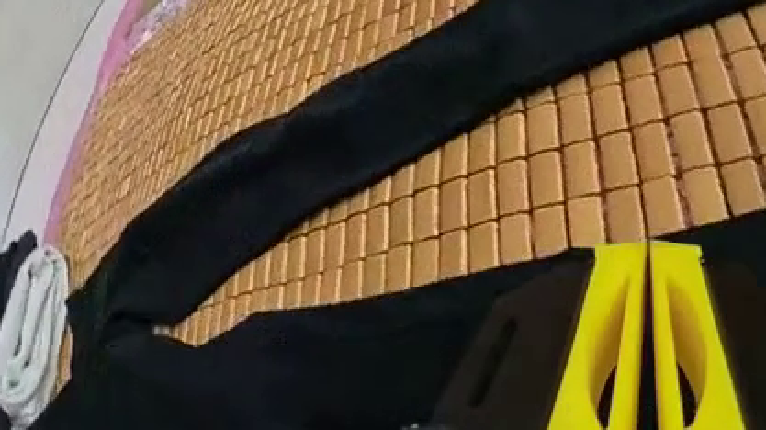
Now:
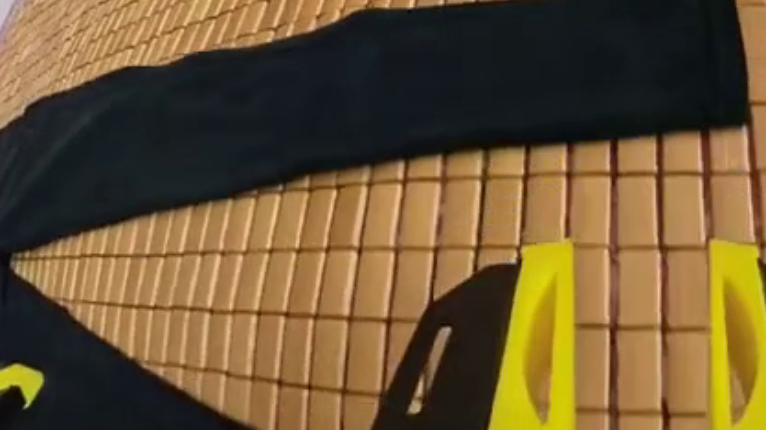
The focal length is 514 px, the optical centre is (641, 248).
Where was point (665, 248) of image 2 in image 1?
[760, 48]
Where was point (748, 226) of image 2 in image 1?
out of view
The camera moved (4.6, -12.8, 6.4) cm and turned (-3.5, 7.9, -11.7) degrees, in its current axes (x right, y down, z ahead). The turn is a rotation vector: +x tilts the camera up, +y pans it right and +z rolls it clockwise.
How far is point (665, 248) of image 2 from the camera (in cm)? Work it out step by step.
In image 1: (760, 48)
Lens distortion: too large to triangulate
Depth by eye ≈ 23.6 cm
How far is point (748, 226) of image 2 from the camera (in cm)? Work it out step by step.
In image 1: out of view, so can't triangulate
Depth by eye ≈ 23.5 cm
